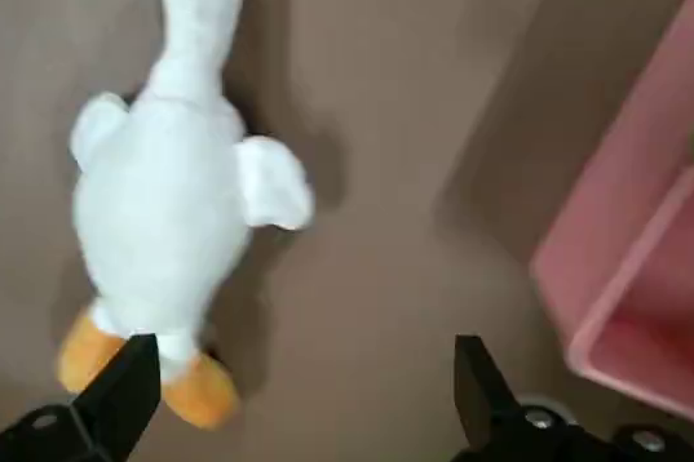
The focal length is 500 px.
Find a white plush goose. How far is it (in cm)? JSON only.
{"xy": [167, 200], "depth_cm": 27.1}
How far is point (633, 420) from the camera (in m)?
0.394
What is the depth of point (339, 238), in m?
0.362
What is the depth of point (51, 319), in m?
0.382
